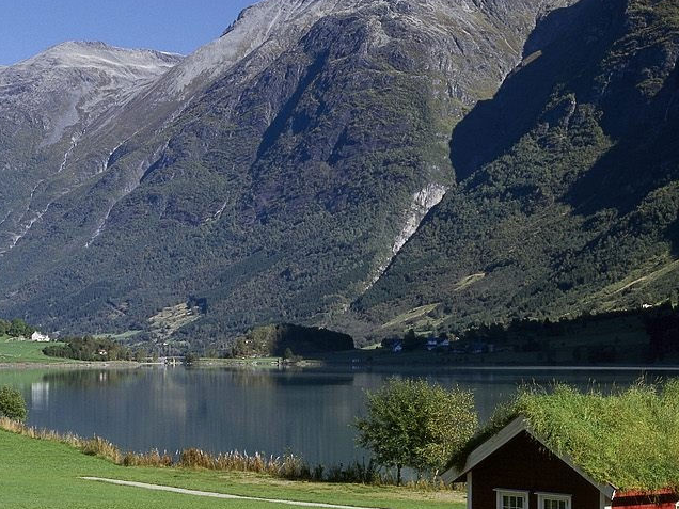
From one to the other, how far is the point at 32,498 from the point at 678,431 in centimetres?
2075

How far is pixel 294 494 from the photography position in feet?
163

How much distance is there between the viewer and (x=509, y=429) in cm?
2770

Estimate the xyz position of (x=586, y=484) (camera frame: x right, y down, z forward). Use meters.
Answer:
(4.77, 4.47, 26.56)

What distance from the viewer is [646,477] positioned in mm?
26024

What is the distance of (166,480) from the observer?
5278 centimetres

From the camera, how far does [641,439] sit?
26.6m

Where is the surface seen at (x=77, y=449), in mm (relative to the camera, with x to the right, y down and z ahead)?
(-11303, 8560, 62105)

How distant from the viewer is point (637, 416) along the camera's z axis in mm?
27489

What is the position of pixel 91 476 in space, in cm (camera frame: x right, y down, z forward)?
(-902, 819, 5220)

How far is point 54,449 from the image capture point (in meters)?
60.8

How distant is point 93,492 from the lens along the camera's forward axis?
145ft

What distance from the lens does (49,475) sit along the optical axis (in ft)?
167
